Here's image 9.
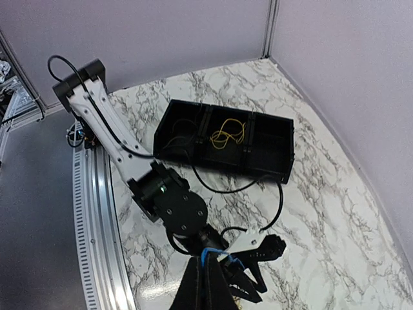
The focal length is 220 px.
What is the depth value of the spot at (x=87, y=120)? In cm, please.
It's about 31.2 cm away.

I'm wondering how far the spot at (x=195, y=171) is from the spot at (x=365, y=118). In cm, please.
Roughly 52.7 cm in a straight line.

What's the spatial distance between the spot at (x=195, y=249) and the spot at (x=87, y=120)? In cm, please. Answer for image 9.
Around 25.8 cm, point to point.

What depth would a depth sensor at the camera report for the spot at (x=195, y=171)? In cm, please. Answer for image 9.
Looks like 59.5 cm.

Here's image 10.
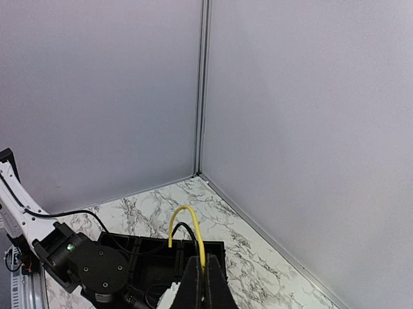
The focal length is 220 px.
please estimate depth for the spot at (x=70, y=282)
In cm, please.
23.1 cm from the camera.

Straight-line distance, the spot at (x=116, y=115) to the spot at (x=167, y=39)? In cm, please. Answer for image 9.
Around 57.5 cm.

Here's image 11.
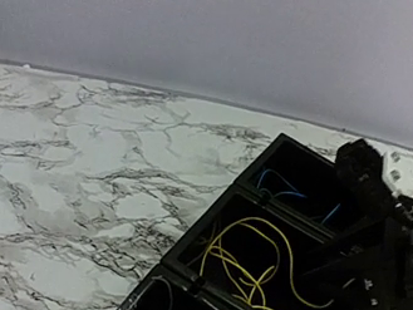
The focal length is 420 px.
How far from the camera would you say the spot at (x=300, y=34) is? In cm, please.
The spot at (x=300, y=34) sits about 62.3 cm away.

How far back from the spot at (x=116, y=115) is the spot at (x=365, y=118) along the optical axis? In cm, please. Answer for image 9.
The spot at (x=365, y=118) sits 19.7 cm further back.

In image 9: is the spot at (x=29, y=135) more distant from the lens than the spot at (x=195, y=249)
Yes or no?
Yes.

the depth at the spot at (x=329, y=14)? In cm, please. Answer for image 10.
About 37.9 cm.

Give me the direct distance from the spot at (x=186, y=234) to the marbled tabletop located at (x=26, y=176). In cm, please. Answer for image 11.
My estimate is 22.1 cm.

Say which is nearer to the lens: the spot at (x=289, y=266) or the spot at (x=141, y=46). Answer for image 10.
The spot at (x=289, y=266) is the nearer one.

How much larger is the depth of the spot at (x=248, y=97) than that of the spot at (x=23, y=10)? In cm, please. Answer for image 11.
About 9.8 cm further away.

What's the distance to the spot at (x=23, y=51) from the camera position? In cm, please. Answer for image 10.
Around 49.2 cm.

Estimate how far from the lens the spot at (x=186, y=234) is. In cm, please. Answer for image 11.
About 33.9 cm from the camera.

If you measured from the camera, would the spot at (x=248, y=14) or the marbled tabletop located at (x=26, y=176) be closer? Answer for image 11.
Should be the marbled tabletop located at (x=26, y=176).

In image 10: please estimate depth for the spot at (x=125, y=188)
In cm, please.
About 92.1 cm from the camera.

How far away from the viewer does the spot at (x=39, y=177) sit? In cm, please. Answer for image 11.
About 45.5 cm from the camera.

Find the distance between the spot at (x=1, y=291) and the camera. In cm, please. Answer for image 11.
Maybe 33.8 cm.

